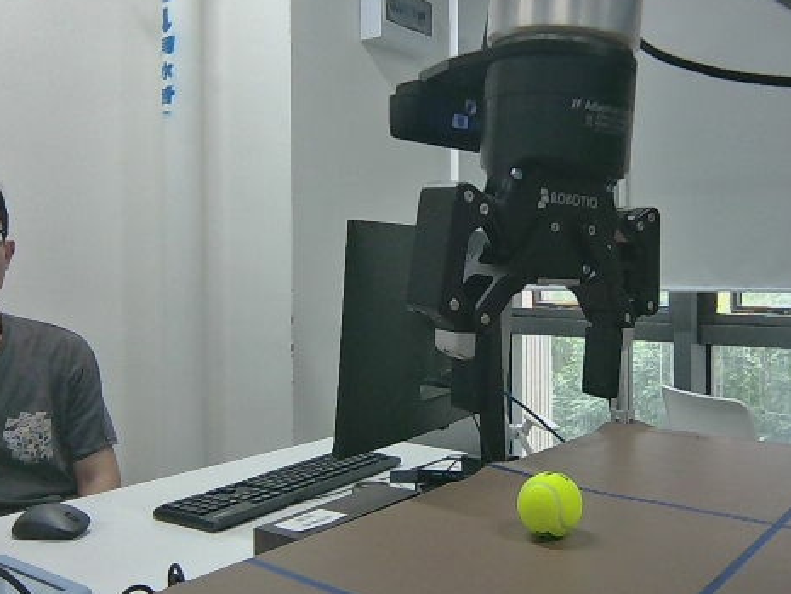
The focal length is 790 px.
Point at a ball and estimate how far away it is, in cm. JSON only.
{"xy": [548, 502], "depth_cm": 81.8}
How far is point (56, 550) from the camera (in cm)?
106.8
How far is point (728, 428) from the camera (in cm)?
204.2
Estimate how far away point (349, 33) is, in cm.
257.0
